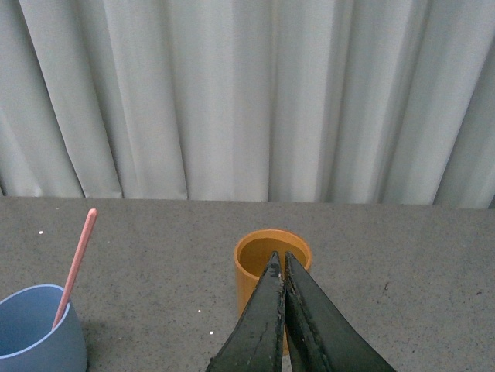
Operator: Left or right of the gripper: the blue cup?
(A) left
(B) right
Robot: A
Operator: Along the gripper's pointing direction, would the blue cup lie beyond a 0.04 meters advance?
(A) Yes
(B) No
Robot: A
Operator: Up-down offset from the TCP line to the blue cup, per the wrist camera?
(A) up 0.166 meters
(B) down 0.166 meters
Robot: B
